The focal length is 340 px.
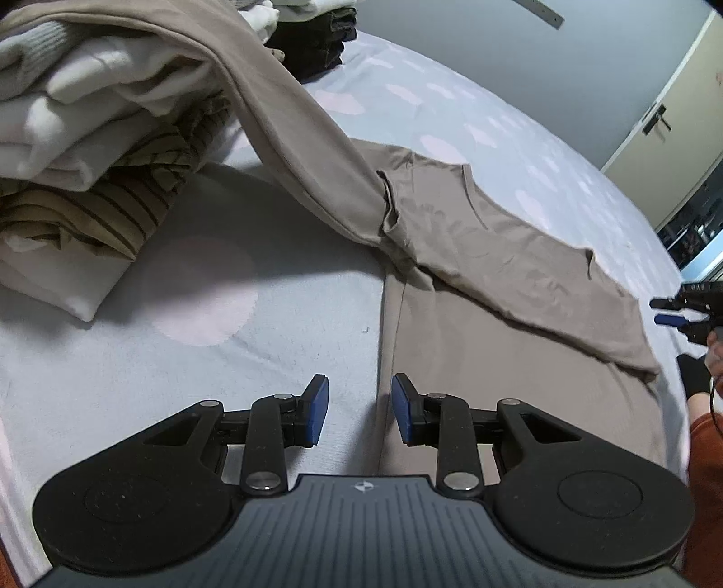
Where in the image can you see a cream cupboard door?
[668, 118]

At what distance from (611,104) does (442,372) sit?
89.71 inches

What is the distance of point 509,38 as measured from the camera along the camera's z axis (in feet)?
4.340

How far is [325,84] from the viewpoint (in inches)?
15.93

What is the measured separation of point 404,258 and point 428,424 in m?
0.154

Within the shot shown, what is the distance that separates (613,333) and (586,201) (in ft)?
1.507

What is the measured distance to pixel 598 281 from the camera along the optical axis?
1.310 ft

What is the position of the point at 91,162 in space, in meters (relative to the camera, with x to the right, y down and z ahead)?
(-0.105, -0.054, 0.090)

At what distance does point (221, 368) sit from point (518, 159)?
617mm

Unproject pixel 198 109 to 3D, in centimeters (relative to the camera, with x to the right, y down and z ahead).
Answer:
(-9.8, -11.5, 16.0)

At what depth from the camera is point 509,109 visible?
89.4 cm

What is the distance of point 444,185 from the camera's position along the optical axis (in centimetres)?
34.8

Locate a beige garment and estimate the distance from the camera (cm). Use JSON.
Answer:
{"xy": [497, 271], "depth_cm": 29.4}

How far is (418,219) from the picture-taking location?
0.933 feet

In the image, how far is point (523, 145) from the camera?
0.640m

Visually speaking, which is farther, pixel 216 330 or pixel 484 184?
pixel 484 184

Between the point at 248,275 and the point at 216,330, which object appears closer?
the point at 216,330

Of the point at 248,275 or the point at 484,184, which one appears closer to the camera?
the point at 248,275

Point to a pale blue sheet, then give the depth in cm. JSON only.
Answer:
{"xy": [225, 362], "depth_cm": 16.2}

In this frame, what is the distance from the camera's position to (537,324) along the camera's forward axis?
0.269m
